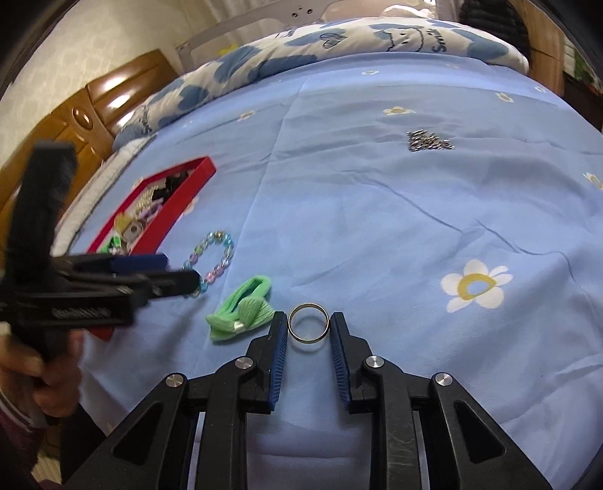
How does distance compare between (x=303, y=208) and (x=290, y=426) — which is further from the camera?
(x=303, y=208)

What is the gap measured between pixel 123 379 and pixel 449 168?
1.191 feet

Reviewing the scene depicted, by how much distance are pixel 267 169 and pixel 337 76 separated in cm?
45.7

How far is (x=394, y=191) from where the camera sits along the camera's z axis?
18.5 cm

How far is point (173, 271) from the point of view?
5.64 inches

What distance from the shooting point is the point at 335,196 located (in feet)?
0.67

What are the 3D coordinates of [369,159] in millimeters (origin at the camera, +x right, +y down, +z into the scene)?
(68, -106, 226)

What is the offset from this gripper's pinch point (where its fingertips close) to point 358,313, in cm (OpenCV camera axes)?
(3.0, -0.4, 0.3)

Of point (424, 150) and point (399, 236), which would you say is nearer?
point (399, 236)

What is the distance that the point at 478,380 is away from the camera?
81 millimetres

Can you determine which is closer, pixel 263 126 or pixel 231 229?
pixel 231 229

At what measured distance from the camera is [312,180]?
0.23 metres

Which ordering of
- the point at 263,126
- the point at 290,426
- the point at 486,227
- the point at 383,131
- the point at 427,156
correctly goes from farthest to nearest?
the point at 263,126
the point at 383,131
the point at 427,156
the point at 486,227
the point at 290,426

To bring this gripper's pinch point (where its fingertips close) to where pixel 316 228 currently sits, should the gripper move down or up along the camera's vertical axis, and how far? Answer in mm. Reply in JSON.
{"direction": "up", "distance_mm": 61}

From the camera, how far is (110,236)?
0.32m

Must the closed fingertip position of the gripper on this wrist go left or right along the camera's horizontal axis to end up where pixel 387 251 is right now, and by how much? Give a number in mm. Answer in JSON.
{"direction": "right", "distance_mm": 55}

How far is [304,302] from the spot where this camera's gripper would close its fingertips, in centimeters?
2.0

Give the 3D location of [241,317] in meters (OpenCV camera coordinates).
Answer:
(-0.040, 0.037, 0.139)

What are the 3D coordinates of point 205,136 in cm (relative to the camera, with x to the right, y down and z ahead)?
(-23.7, -28.8, 45.6)

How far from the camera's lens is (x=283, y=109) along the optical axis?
1.301ft

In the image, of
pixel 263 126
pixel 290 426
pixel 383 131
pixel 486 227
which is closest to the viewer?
pixel 290 426

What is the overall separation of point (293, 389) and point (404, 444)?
8.4 cm

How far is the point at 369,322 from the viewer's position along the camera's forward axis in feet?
0.41

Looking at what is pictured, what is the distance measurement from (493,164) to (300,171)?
0.699 ft

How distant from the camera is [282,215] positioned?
207 millimetres

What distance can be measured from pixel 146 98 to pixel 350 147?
163.1cm

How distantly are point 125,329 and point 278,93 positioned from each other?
61.0cm
